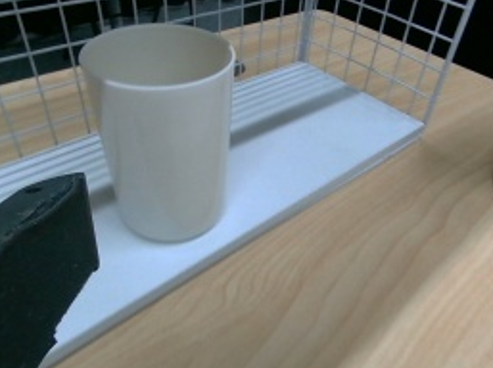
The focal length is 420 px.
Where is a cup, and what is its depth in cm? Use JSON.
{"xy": [158, 66], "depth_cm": 23.4}
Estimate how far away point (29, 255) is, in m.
0.066
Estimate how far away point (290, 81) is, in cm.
41.3
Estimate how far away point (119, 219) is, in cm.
25.9
